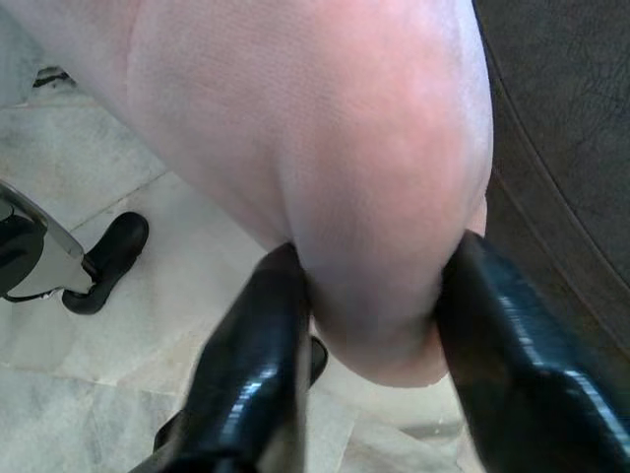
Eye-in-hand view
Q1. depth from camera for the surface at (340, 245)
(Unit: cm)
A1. 6.8 centimetres.

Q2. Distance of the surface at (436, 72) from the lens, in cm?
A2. 6.2 centimetres.

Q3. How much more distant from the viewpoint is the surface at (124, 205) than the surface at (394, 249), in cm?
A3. 62.7 centimetres.

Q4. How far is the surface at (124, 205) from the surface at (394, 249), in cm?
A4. 71.8 centimetres.

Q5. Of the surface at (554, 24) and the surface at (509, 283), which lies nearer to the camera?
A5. The surface at (509, 283).

